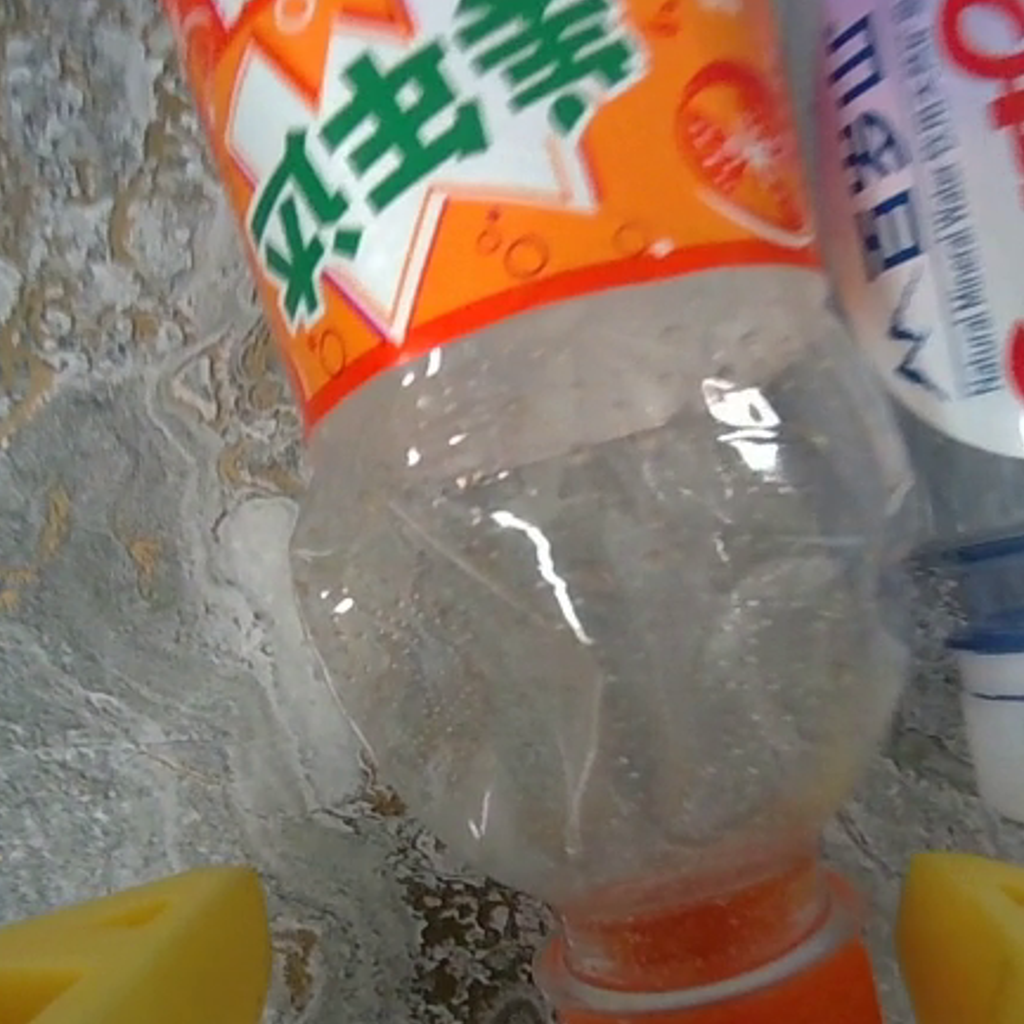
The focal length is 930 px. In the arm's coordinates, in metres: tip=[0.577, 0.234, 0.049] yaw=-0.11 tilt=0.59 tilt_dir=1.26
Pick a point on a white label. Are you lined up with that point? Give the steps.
White label: pixel (1003, 244)
Spot straight below the gripper: (583, 901)
Error right in the picture: about 0.031 m
Error up in the picture: about 0.057 m
Picture right, in the arm's axes = (cos(yaw), sin(yaw)) = (cos(-0.11), sin(-0.11)) = (0.994, -0.110)
Picture up, in the arm's axes = (-sin(yaw), cos(yaw)) = (0.110, 0.994)
Move = error right * picture right + error up * picture up = 0.031 * (0.994, -0.110) + 0.057 * (0.110, 0.994) = (0.037, 0.053) m
Goal = tip + move = (0.577, 0.234) + (0.037, 0.053) = (0.614, 0.287) m
Length of the move = sqrt(0.037^2 + 0.053^2) = 0.065 m
Lined up (within 0.02 m)? 0.065 >= 0.02, so no
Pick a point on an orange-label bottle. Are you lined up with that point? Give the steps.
Orange-label bottle: pixel (452, 159)
Spot straight below the gripper: (583, 901)
Error right in the picture: about -0.013 m
Error up in the picture: about 0.058 m
Picture right, in the arm's axes = (cos(yaw), sin(yaw)) = (cos(-0.11), sin(-0.11)) = (0.994, -0.110)
Picture up, in the arm's axes = (-sin(yaw), cos(yaw)) = (0.110, 0.994)
Move = error right * picture right + error up * picture up = -0.013 * (0.994, -0.110) + 0.058 * (0.110, 0.994) = (-0.007, 0.059) m
Goal = tip + move = (0.577, 0.234) + (-0.007, 0.059) = (0.570, 0.293) m
Length of the move = sqrt((-0.007)^2 + 0.059^2) = 0.059 m
Lined up (within 0.02 m)? 0.059 >= 0.02, so no
